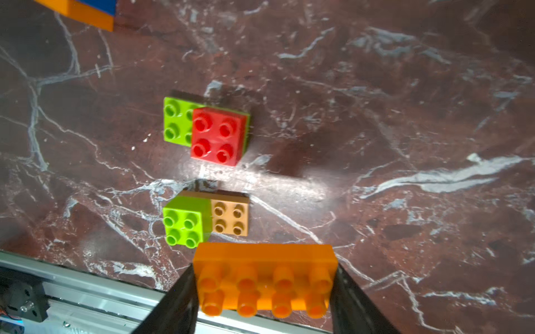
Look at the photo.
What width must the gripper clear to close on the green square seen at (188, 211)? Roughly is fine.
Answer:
0.04 meters.
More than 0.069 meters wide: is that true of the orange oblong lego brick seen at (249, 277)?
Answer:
No.
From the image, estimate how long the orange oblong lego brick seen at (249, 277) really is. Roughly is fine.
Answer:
0.06 meters.
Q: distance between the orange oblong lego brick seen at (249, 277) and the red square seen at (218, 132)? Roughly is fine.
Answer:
0.08 meters.
